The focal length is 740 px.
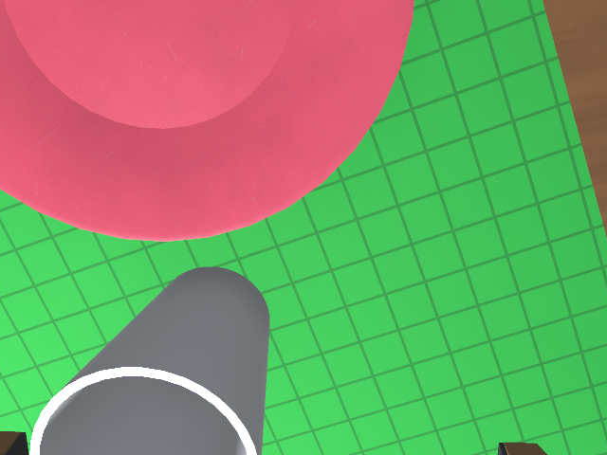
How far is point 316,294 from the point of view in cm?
32.8

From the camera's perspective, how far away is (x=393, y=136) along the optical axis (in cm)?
30.3

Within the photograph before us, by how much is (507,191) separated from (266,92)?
0.108 metres

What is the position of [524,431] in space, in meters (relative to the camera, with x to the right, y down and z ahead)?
(0.103, 0.095, 0.342)

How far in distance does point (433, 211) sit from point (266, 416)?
127 millimetres

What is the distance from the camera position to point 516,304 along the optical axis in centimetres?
32.2

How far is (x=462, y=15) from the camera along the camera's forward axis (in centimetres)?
28.5

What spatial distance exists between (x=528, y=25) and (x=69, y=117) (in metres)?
0.187

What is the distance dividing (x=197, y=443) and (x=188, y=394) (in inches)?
1.21

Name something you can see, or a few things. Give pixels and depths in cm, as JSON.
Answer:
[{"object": "cup", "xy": [185, 349], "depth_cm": 24.0}]

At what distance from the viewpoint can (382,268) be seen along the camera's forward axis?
12.66 inches

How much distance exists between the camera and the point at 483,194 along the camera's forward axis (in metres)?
0.307

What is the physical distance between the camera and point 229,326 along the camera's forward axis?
0.892 ft

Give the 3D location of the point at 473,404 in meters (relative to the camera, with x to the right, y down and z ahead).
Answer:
(0.079, 0.082, 0.339)

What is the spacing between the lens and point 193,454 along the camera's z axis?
28.7cm
